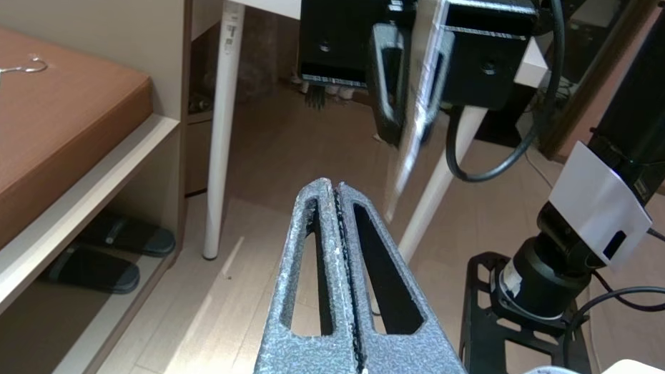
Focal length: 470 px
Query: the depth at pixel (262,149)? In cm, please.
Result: 169.9 centimeters.
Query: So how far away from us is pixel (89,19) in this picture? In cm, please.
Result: 85.8 centimeters.
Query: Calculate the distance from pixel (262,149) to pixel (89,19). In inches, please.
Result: 34.8 inches.
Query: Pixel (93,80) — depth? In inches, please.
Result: 32.2 inches.
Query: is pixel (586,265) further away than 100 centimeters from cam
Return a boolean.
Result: False
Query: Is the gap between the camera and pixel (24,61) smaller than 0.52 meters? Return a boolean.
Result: False
